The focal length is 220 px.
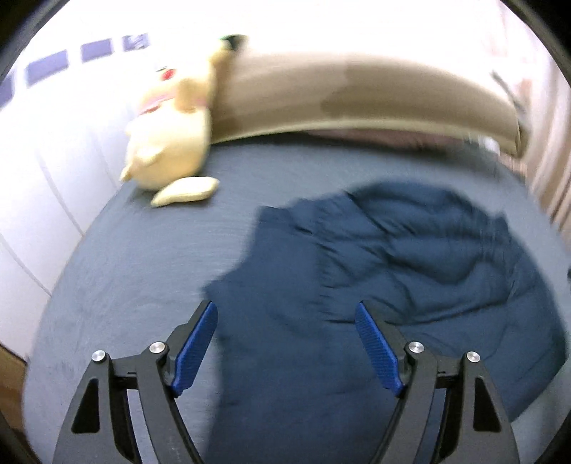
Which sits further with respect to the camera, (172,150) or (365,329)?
(172,150)

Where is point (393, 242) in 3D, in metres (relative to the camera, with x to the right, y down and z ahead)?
(0.121, -0.002, 0.219)

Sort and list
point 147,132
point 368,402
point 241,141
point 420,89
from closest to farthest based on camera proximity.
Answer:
point 368,402
point 147,132
point 420,89
point 241,141

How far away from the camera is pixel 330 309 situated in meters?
0.198

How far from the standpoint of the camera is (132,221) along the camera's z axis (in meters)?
0.318

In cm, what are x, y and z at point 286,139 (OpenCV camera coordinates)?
(0.8, -26.1, 49.9)

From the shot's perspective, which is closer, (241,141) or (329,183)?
(329,183)

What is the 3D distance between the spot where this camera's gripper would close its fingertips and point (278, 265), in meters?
0.094

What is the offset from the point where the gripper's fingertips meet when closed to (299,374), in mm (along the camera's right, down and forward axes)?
(14, 75, 29)

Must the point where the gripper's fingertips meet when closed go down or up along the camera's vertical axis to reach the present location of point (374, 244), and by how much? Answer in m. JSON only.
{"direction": "up", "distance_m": 0.034}

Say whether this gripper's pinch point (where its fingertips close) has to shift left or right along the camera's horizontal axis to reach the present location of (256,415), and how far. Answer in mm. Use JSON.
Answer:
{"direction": "left", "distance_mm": 21}

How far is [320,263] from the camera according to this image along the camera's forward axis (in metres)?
0.231

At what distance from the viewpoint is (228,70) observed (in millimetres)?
363

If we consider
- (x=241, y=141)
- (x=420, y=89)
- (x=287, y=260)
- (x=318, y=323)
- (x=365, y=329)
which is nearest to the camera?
(x=365, y=329)

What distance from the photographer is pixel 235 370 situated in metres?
0.163

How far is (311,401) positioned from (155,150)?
1.244ft

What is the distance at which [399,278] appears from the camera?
0.681 ft

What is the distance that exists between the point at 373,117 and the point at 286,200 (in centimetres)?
30.6

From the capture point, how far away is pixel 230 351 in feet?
0.577

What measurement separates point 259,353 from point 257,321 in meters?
0.030

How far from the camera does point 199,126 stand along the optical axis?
1.071 ft

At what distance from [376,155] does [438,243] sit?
33.0 centimetres

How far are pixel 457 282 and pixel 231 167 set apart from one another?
427 millimetres

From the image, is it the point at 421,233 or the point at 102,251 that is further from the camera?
the point at 102,251

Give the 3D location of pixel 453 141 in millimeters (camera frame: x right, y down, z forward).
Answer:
(521, -316, 459)

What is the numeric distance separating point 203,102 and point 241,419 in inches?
19.27

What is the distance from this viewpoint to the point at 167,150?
0.948 feet
